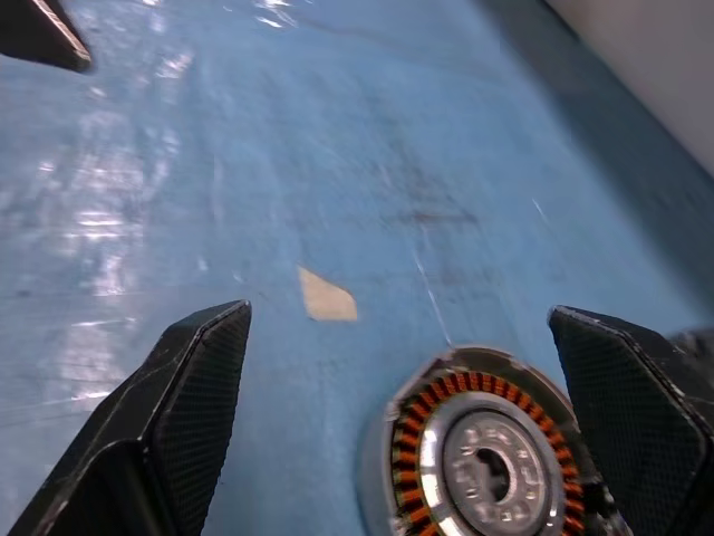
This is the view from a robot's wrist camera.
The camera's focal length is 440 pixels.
**Less than 57 cm between the lens and the spot at (137, 65)?**
Yes

**Point to the motor housing. Not visible? Then just say "NOT_FOUND".**
(485, 447)

**Say whether the small pale scrap is located less than 10 cm from the camera that shot this. Not visible? Then just say "NOT_FOUND".**
No

